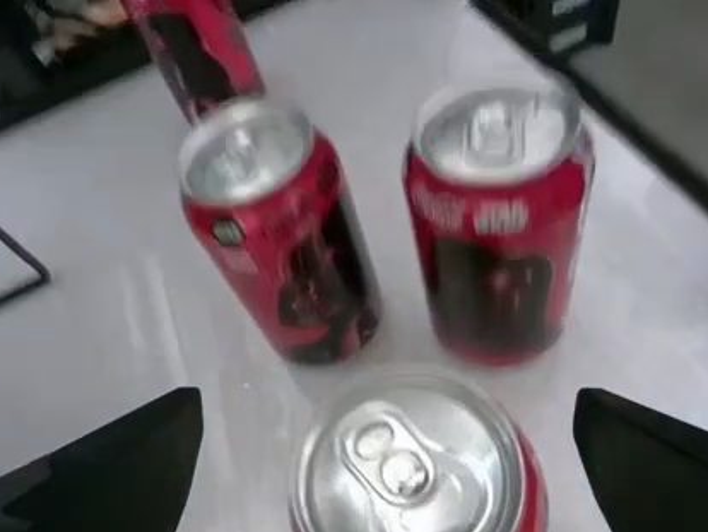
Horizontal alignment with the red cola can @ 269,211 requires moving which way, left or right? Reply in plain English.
For alignment with the red cola can @ 269,211, the direction of travel is left.

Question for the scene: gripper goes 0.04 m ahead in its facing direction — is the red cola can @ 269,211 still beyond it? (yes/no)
Yes

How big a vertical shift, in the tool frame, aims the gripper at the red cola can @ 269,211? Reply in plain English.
To bring the jaws onto the red cola can @ 269,211 vertically in the wrist view, the gripper should travel 0.023 m up.

